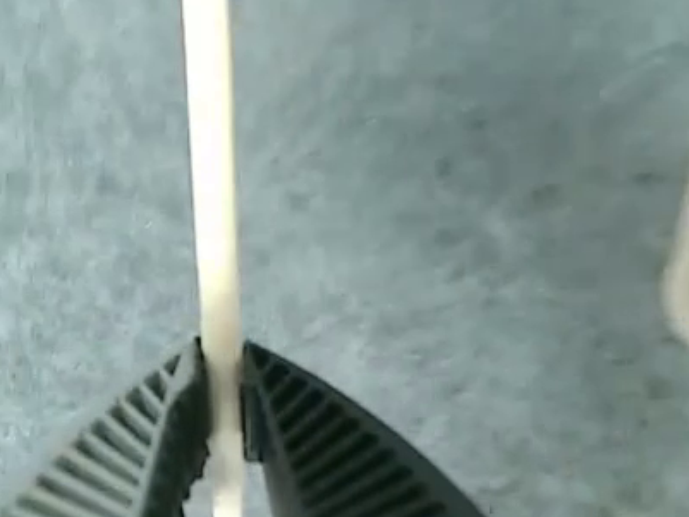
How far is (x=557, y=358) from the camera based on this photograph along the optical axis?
9.15 inches

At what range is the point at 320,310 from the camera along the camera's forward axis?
228 millimetres

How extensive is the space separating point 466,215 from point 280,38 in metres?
0.074

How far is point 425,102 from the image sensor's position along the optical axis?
0.226 m

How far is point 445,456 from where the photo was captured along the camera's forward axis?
0.232 metres

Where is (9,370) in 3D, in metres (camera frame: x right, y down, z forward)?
(-0.099, 0.033, 0.224)

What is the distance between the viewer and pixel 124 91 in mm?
222

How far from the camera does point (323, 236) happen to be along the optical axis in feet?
0.746

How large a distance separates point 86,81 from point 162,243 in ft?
0.168

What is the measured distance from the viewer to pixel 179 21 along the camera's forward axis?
22.1 centimetres

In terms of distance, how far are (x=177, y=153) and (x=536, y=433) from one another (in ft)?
0.440

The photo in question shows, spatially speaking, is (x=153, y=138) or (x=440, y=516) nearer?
(x=440, y=516)

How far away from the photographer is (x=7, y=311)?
223 millimetres

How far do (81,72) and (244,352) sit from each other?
5.10 inches

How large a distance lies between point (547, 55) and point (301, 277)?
9.5 cm

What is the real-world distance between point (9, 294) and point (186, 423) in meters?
0.134

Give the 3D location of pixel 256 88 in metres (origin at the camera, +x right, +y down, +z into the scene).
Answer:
(-0.025, -0.049, 0.224)

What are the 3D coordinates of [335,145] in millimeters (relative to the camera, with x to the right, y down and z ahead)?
(-3, -33, 226)

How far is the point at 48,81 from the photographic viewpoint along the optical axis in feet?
0.724

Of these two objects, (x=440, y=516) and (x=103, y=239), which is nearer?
(x=440, y=516)

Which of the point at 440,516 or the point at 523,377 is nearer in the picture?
the point at 440,516
